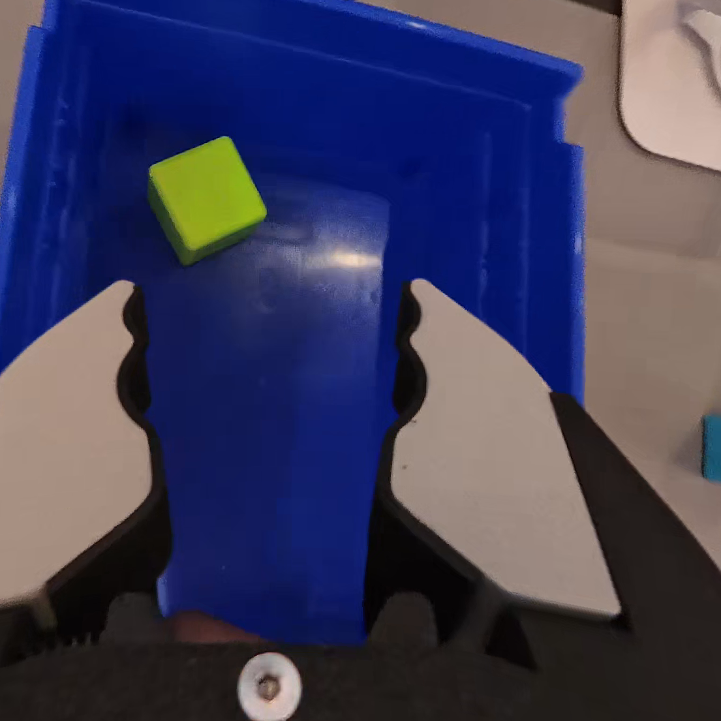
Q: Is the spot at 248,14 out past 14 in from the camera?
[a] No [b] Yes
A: a
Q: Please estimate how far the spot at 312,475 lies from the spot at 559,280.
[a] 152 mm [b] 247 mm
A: a
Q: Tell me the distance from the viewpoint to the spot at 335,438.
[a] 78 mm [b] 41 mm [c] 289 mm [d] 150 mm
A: c
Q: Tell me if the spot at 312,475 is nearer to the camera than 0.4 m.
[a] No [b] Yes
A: b
